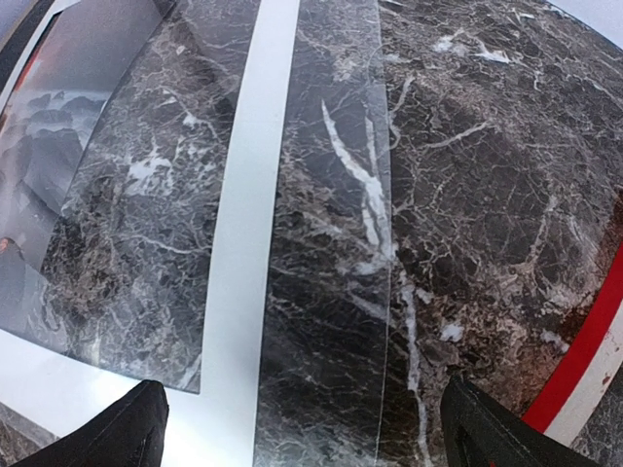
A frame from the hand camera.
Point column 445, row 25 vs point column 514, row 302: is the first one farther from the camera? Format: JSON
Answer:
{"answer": true}
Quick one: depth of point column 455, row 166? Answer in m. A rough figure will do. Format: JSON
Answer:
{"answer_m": 0.13}
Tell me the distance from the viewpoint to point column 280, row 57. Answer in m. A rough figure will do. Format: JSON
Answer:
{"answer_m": 0.16}
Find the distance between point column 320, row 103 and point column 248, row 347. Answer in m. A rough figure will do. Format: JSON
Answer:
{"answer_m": 0.11}
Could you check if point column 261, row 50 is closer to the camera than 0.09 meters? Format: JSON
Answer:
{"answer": false}
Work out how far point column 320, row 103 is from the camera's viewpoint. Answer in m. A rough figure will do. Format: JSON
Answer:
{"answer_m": 0.15}
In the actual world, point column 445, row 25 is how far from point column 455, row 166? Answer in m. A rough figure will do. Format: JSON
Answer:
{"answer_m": 0.09}
